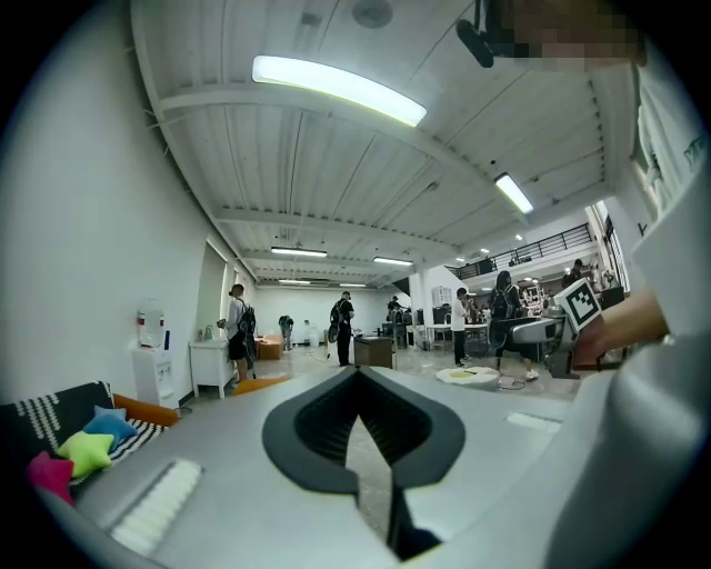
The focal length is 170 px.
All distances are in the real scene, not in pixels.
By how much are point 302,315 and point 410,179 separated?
16.093ft

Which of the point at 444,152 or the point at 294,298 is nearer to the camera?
the point at 444,152

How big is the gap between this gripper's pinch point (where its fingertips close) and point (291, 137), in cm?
206.5

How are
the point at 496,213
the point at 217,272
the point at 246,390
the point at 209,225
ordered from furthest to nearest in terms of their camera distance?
the point at 217,272 > the point at 496,213 > the point at 209,225 > the point at 246,390

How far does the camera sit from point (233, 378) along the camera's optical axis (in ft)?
7.96

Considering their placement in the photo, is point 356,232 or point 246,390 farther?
point 356,232

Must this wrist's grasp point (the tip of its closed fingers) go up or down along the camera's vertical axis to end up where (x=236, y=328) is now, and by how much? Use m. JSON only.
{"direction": "down", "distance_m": 0.619}

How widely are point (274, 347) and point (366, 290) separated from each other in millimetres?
3415

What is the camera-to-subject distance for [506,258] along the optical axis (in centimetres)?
491.1

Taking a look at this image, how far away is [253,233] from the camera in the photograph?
3.15 m

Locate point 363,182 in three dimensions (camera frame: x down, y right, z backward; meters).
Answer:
(-1.379, 0.098, -2.051)

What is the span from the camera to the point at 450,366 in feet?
10.42

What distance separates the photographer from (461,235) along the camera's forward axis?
11.479 ft

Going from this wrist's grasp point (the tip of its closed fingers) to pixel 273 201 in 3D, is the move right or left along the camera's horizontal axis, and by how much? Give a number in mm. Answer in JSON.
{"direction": "left", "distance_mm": 1281}

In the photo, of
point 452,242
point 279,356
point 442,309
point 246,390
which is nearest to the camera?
point 246,390

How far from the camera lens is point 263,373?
3.04 metres

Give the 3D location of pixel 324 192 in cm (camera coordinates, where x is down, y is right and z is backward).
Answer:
(-132.7, -45.3, -220.7)

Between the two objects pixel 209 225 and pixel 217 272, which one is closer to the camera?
pixel 209 225

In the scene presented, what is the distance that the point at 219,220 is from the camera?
2.16m

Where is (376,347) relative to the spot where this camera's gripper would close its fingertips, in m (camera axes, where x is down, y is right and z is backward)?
(1.094, 0.351, -2.866)

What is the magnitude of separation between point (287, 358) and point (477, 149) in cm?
597.3

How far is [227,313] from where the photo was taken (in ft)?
11.67

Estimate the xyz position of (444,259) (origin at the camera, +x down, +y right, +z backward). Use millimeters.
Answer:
(-772, 2648, -4664)

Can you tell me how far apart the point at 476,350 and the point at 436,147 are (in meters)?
4.35

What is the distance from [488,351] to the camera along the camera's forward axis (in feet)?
10.65

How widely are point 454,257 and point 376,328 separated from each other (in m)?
3.38

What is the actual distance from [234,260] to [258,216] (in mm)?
2273
